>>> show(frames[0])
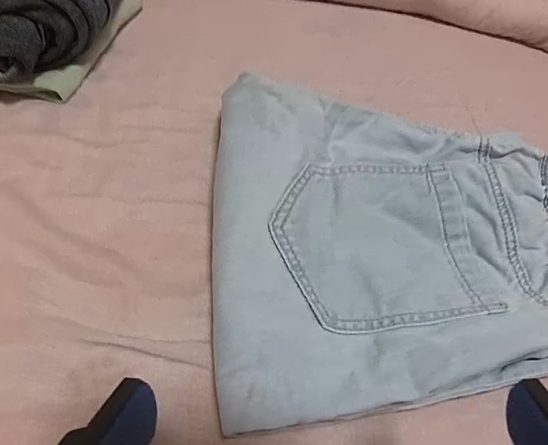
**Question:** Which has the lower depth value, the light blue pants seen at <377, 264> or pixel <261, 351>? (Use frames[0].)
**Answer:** pixel <261, 351>

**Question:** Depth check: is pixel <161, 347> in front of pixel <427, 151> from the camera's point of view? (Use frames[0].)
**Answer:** yes

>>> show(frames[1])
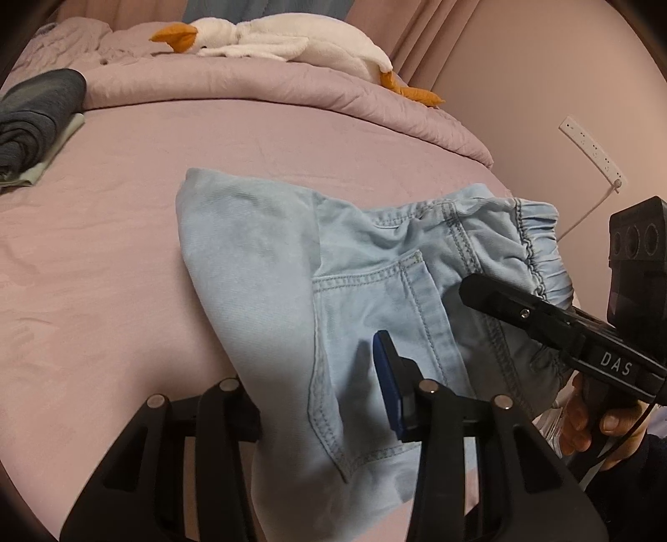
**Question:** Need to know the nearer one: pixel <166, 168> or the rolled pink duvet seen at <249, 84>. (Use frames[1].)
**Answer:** pixel <166, 168>

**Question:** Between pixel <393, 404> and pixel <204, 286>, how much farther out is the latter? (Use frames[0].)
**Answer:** about 1.9in

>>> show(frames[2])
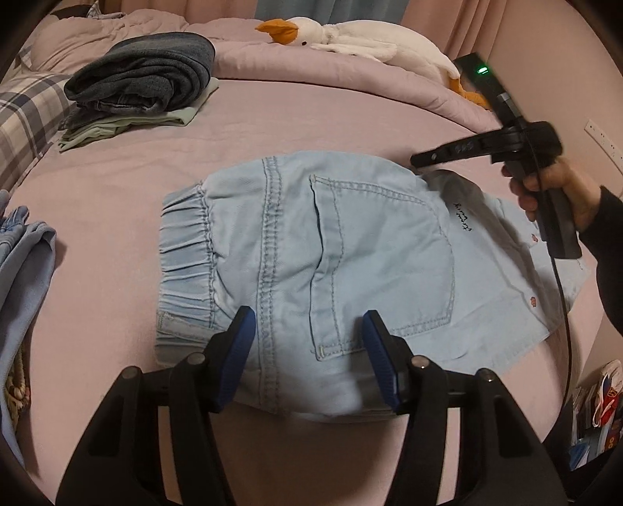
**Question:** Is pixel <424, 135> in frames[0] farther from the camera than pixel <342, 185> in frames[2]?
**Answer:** yes

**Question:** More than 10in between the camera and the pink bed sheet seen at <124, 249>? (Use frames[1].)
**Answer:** no

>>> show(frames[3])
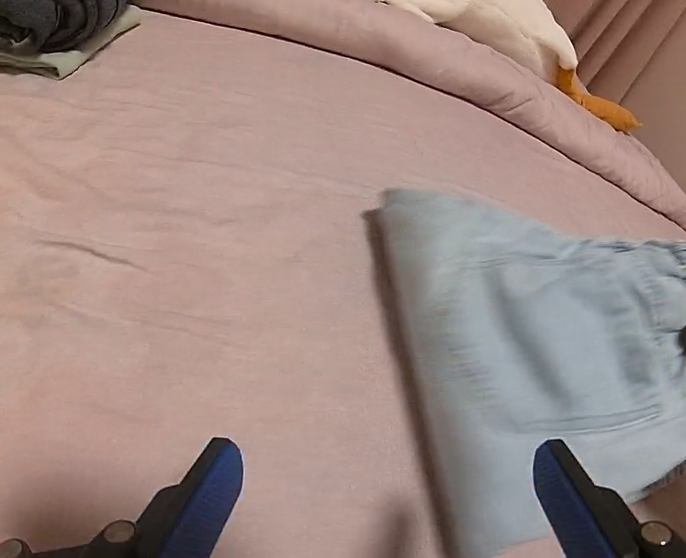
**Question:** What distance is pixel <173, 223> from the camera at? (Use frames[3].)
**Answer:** about 8.3in

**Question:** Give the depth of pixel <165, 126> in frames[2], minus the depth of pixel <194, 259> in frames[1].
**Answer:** 4.8in

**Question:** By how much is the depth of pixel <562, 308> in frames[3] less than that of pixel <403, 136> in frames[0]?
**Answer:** 2.4in

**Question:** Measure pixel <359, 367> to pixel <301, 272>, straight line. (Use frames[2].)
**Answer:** about 2.2in

